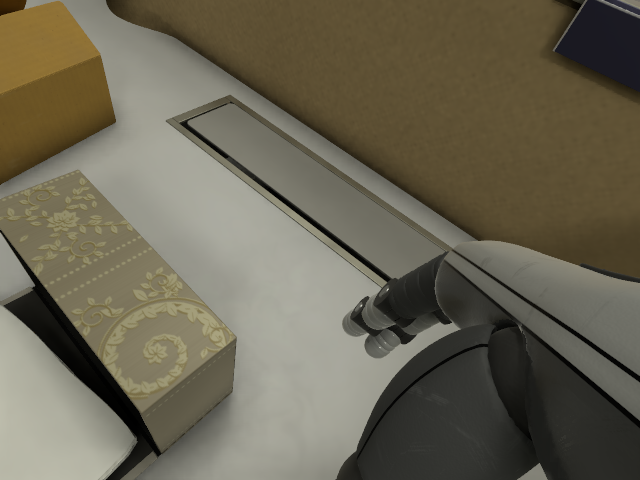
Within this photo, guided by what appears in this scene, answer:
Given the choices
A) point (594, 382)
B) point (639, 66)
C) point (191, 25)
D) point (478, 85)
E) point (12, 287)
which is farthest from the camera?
point (191, 25)

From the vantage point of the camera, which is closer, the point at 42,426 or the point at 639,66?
the point at 42,426

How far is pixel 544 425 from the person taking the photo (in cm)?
6.3

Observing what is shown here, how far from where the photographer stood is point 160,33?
0.711m

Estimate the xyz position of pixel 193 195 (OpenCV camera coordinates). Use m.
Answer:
(-0.155, -0.054, 0.482)

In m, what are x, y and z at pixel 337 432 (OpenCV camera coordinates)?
(0.015, 0.167, 0.342)

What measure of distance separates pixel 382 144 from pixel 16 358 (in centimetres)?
46.9

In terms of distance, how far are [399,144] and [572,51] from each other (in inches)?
8.76

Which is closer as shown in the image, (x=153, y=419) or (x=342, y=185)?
(x=153, y=419)

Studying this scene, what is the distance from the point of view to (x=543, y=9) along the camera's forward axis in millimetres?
363

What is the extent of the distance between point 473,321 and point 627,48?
367mm

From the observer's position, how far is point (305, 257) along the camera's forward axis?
45.6 cm

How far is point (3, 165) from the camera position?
428 millimetres

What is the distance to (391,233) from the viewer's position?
0.503 m

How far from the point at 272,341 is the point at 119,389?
13.5 centimetres

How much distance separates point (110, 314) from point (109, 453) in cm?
10.8

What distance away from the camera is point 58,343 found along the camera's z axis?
1.117ft

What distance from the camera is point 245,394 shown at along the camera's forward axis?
13.67 inches

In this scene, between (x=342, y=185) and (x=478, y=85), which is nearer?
(x=478, y=85)

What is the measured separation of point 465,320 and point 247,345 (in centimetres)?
30.2

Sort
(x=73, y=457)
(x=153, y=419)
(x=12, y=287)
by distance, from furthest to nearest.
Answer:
(x=12, y=287) → (x=73, y=457) → (x=153, y=419)

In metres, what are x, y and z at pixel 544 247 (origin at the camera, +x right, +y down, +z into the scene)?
(0.276, 0.009, 0.485)

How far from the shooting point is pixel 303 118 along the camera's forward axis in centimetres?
62.7
